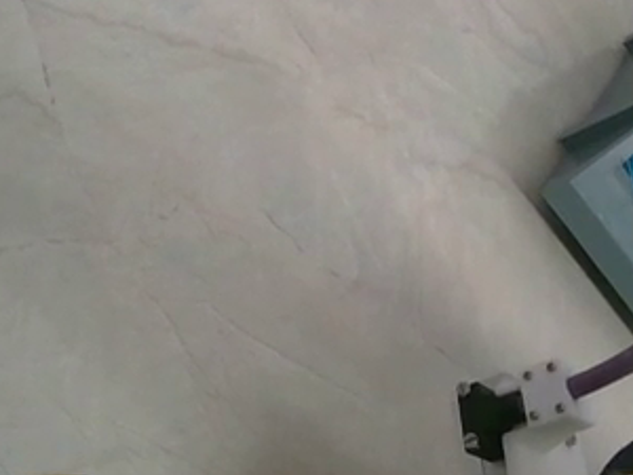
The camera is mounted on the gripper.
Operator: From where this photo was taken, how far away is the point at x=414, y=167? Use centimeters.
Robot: I'd say 44.5 centimeters.
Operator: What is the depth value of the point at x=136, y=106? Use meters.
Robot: 0.360 meters or so.
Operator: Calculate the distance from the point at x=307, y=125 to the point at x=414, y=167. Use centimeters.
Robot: Close to 6.9 centimeters.
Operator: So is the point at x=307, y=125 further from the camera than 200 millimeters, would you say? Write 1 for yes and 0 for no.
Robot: 1
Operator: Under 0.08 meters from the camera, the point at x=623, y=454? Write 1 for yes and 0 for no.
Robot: 0
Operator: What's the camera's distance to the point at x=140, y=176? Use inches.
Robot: Maybe 13.8 inches.
